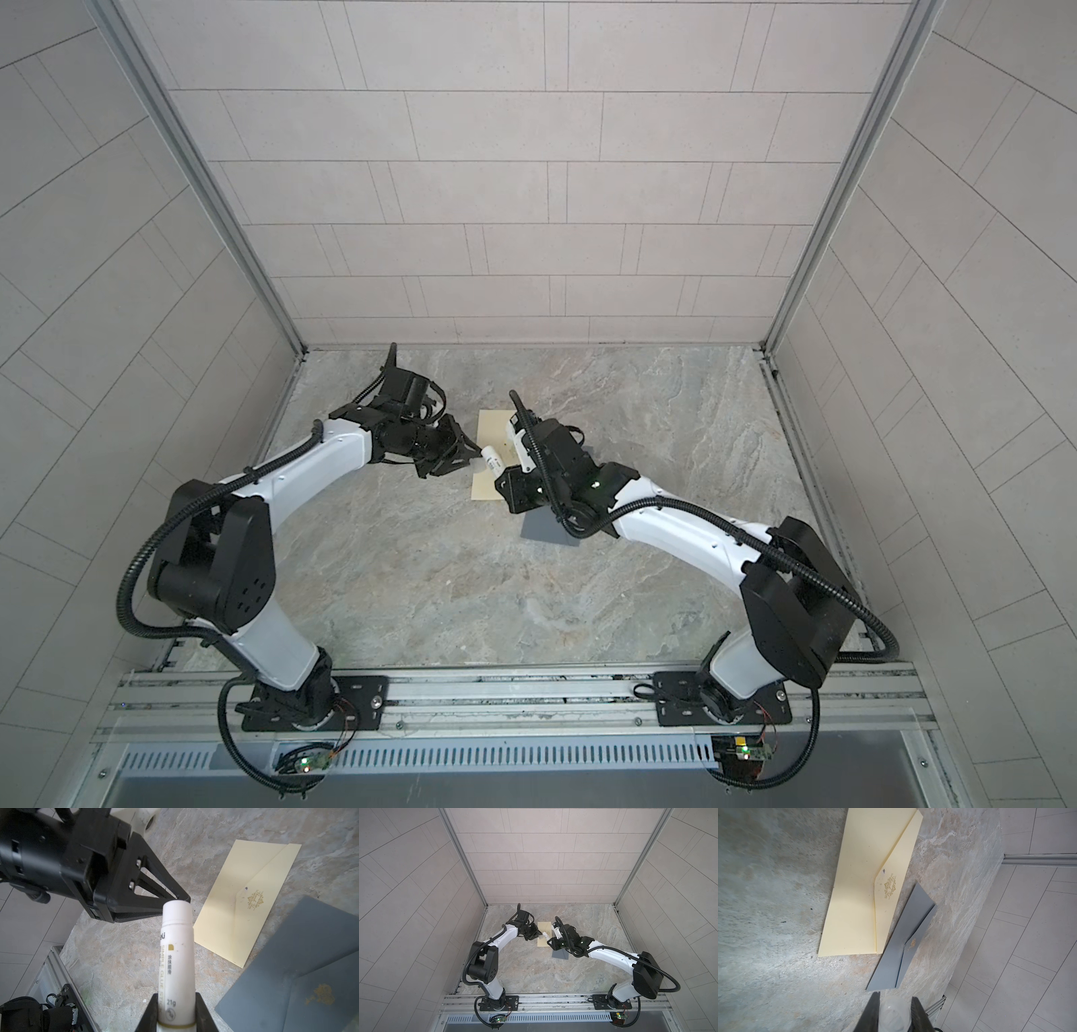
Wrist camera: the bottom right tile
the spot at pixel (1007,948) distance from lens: 0.575m.
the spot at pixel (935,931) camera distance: 0.361m.
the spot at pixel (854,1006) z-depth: 0.243m.
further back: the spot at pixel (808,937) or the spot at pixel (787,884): The spot at pixel (808,937).
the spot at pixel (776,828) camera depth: 0.104m.
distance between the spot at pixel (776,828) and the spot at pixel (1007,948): 0.804m.
